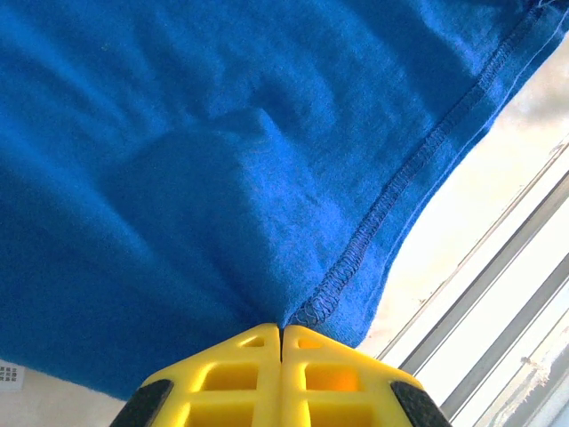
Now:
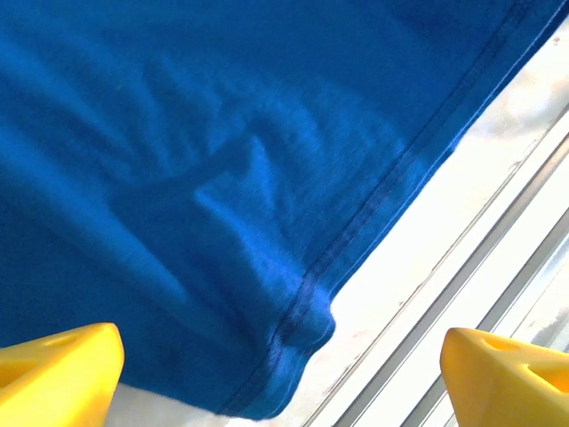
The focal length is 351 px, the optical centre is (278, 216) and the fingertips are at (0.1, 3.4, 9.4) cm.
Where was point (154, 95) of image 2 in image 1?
[146, 56]
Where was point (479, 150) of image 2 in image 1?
[516, 133]
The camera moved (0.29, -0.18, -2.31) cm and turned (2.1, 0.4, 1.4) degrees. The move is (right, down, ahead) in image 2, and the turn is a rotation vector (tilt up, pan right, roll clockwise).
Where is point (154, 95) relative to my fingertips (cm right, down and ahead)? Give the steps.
In image 1: (146, 56)
Lens distortion: small
Corrected for the turn = (146, 56) rotated by (-2.1, -0.4, -1.4) degrees = (142, 74)
Disparity in y = 74 − 95 = -21 px
Pixels from centre = 74 − 216 = -142 px
Depth = (focal length × move down − pixels from centre × move ahead) ÷ disparity = (351 × (-0.18) − (-142) × (-2.31)) ÷ (-21) = (-63.18 − 328.02) ÷ (-21) = -391.2 ÷ (-21) = 18.6 cm
Right of the camera = (x − centre x) × depth ÷ focal length = (154 − 278) × 18.6 ÷ 351 = -6.6 cm
Down from the camera = (y − centre y) × depth ÷ focal length = (95 − 216) × 18.6 ÷ 351 = -6.4 cm
From the fingertips = (right, down, depth) − fingertips = (-6.6, -6.4, 18.6) − (0.1, 3.4, 9.4) = (-6.7, -9.8, 9.2) cm
If I closed now, would that point be between the fingertips? no
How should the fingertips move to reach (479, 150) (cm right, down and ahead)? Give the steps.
In image 1: (516, 133)
Lens distortion: small
Corrected for the turn = (516, 133) rotated by (-2.1, -0.4, -1.4) degrees = (509, 141)
Disparity in x = 509 − 479 = 30 px
Pixels from centre = 509 − 278 = 231 px
Depth = (focal length × move right − pixels from centre × move ahead) ÷ disparity = (351 × 0.29 − 231 × (-2.31)) ÷ 30 = (101.79 − (-533.61)) ÷ 30 = 635.4 ÷ 30 = 21.2 cm
Right of the camera ≈ 12.3 cm
Down from the camera ≈ -4.0 cm
From the fingertips = (right, down, depth) − fingertips = (12.3, -4.0, 21.2) − (0.1, 3.4, 9.4) = (12.2, -7.4, 11.8) cm
If I closed now, would that point be between the fingertips? no
